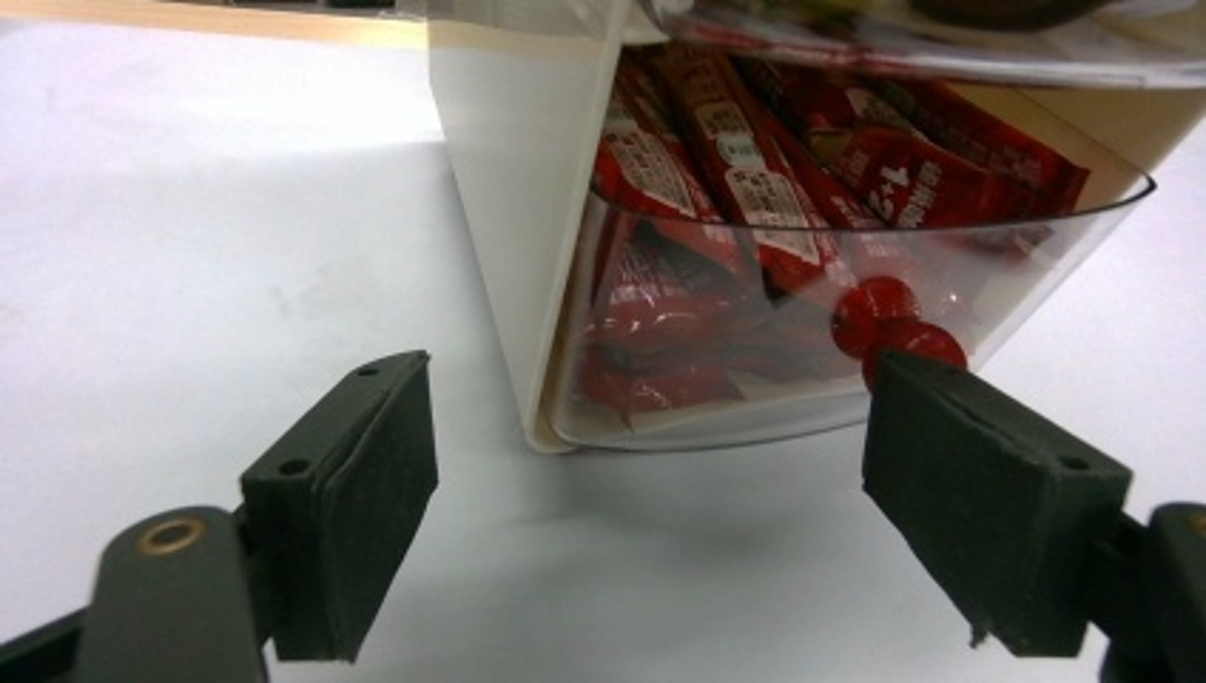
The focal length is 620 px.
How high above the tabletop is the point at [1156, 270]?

0 mm.

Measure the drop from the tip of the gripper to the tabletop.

45 mm.

